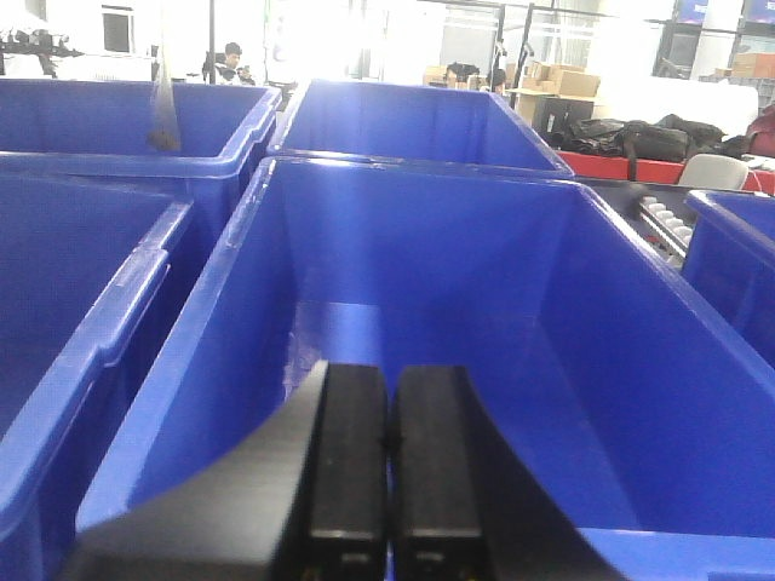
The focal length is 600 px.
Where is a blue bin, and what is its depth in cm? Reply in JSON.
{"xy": [469, 132], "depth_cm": 102.9}
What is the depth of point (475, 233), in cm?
65.7
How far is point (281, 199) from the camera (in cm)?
62.3
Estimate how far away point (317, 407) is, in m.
0.10
